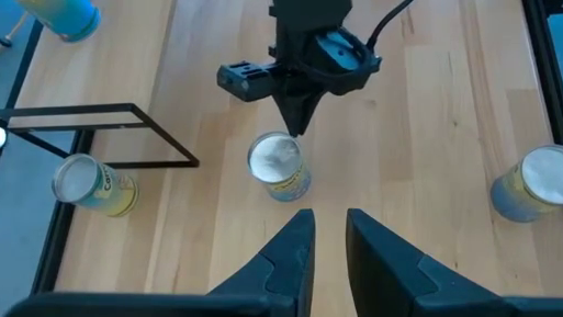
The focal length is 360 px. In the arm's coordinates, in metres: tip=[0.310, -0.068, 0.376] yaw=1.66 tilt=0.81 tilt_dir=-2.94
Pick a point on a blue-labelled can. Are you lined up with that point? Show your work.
Blue-labelled can: pixel (278, 169)
Where the gripper would land if lowered vertically: (337, 309)
Gap right in the picture ≈ -0.061 m
Gap up in the picture ≈ 0.147 m
Picture right, in the arm's axes = (cos(yaw), sin(yaw)) = (cos(1.66), sin(1.66)) = (-0.089, 0.996)
Picture up, in the arm's axes = (-sin(yaw), cos(yaw)) = (-0.996, -0.089)
Move = gap right × picture right + gap up × picture up = -0.061 × (-0.089, 0.996) + 0.147 × (-0.996, -0.089) = (-0.141, -0.074) m
Target = tip + move = (0.310, -0.068) + (-0.141, -0.074) = (0.169, -0.142) m
Length of the move = √((-0.141)² + (-0.074)²) = 0.159 m
Lined up (within 0.02 m)? 0.159 ≥ 0.02, so no
